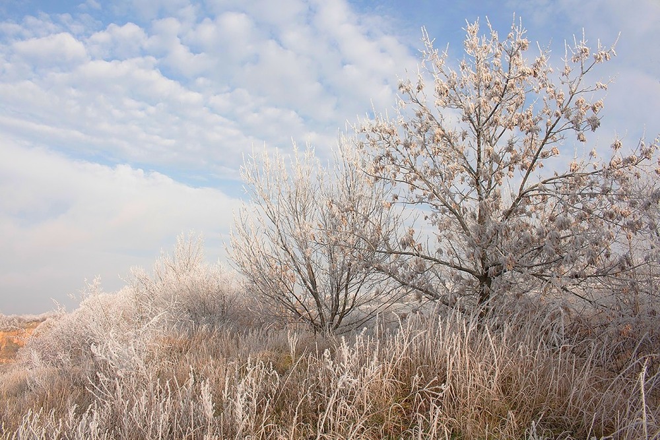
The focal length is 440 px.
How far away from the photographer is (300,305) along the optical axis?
9.52m

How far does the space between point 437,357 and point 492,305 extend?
1977 mm

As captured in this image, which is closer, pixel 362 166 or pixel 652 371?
pixel 652 371

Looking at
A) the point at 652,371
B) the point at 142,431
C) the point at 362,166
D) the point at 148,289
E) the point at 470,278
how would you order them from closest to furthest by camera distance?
the point at 142,431
the point at 652,371
the point at 470,278
the point at 362,166
the point at 148,289

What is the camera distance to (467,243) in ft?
21.3

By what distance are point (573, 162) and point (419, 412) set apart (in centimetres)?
473

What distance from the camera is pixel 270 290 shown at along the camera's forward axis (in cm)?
923

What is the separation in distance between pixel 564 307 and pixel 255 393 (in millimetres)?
4027

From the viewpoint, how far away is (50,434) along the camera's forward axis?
3.98 m

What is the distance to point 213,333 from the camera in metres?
8.24

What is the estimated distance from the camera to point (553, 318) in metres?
5.69

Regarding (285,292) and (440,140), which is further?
(285,292)

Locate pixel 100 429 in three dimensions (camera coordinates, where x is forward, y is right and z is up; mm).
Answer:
(3783, -1966, -1799)

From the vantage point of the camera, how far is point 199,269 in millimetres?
17859

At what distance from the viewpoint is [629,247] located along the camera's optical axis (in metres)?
5.69

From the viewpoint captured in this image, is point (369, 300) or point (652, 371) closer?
point (652, 371)

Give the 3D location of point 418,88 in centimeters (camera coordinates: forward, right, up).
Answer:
(701, 140, 210)

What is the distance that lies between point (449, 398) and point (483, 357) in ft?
1.87

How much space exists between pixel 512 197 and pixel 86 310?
8.73m

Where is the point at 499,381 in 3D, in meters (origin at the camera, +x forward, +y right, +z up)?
(3.77, 1.45, -1.38)

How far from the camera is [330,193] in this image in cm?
900

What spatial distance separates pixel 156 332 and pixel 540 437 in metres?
6.39

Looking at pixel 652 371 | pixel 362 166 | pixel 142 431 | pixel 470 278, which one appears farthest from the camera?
pixel 362 166
